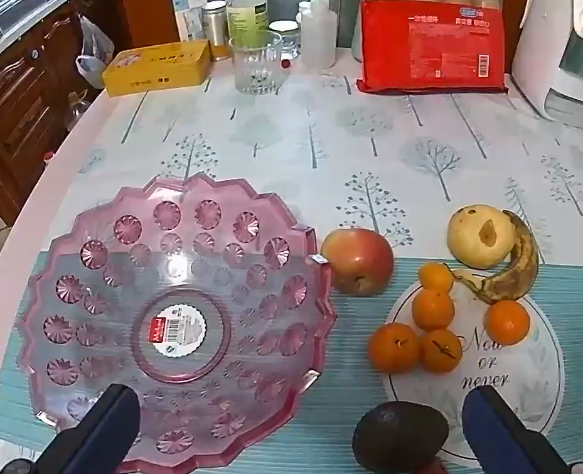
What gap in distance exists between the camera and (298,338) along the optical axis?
0.289 m

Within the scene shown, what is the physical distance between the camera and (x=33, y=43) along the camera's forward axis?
1.180m

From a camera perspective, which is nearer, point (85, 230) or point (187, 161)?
point (85, 230)

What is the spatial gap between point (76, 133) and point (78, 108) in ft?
3.900

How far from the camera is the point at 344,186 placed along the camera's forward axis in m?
0.461

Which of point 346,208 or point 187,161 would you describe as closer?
point 346,208

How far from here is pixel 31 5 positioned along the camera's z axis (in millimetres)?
1142

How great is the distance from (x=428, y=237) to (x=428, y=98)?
1.016 ft

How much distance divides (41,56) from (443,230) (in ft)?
5.479

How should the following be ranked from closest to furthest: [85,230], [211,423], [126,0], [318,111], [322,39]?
[211,423] → [85,230] → [318,111] → [322,39] → [126,0]

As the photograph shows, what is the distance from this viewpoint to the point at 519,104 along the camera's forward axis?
0.613 m

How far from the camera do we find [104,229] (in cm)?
35.6

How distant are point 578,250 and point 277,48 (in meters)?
0.531

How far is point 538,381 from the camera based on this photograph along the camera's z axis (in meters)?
0.305

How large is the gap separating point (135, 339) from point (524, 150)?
59.7 centimetres

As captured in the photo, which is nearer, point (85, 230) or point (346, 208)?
point (85, 230)

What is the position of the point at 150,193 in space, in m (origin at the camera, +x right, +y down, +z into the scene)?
(-0.141, -0.046, 0.370)

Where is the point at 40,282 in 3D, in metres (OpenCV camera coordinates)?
(-0.236, 0.036, 0.306)

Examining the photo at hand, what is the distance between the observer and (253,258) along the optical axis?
14.18 inches

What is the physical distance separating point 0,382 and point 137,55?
1.907 feet

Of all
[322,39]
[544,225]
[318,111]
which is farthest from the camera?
[322,39]

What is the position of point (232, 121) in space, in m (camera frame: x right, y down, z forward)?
(-0.086, -0.171, 0.547)

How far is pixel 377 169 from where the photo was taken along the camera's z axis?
1.573 ft
